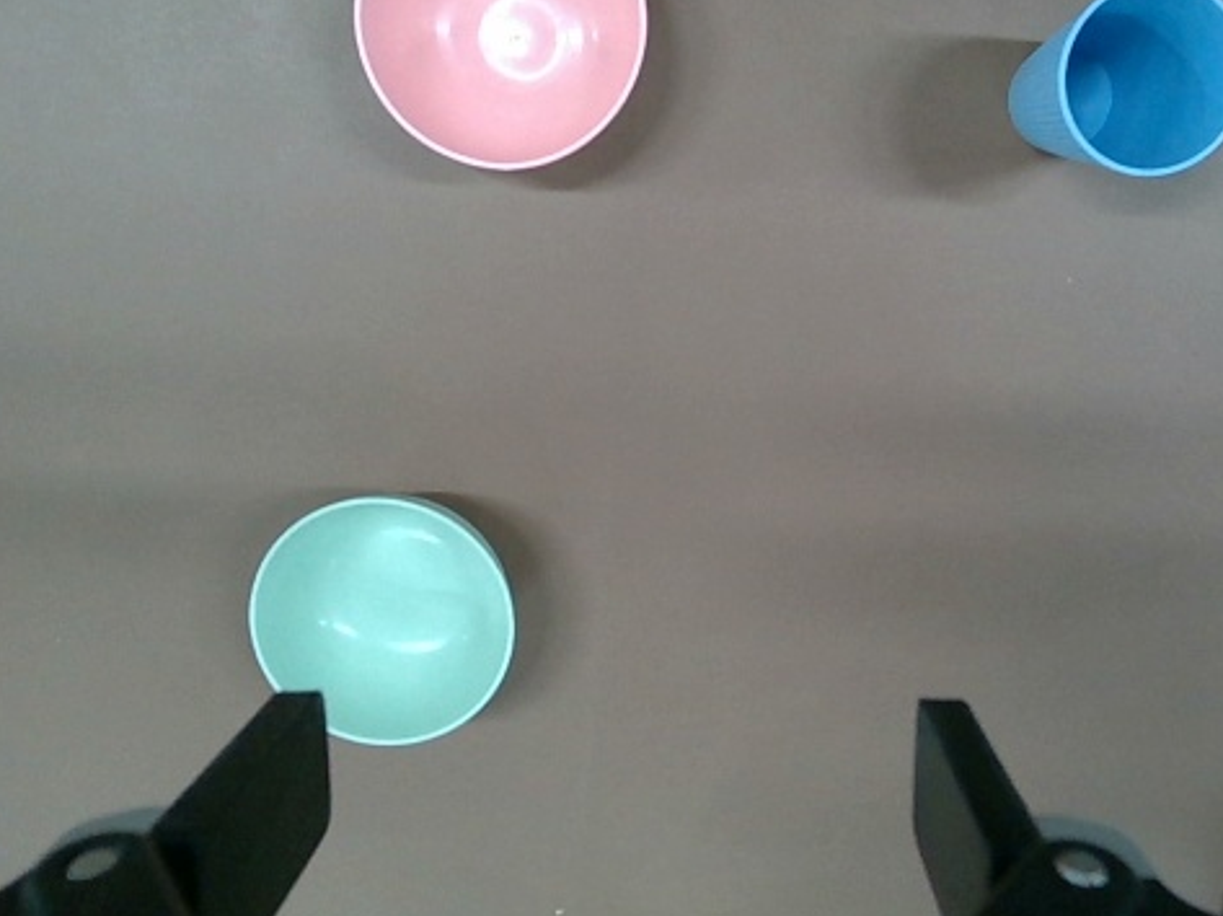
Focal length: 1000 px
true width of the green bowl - 13 cm
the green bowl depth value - 56 cm
